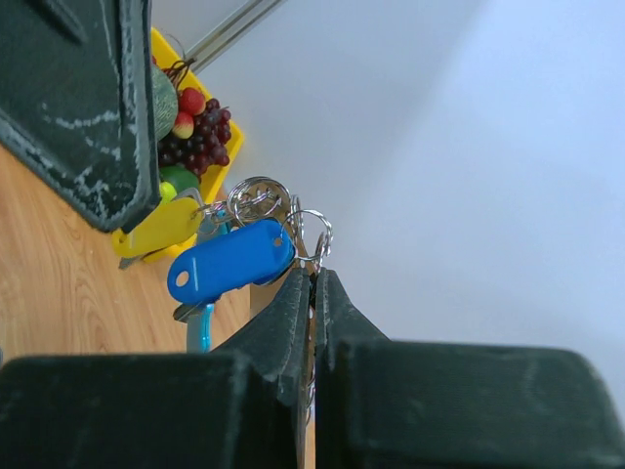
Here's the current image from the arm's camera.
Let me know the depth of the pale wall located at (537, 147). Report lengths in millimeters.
598 mm
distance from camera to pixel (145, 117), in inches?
3.3 in
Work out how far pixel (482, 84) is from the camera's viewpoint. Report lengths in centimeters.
63.0 cm
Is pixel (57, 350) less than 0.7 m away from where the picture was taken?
yes
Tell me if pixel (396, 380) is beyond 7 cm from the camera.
no
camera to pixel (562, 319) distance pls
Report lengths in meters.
0.580 m
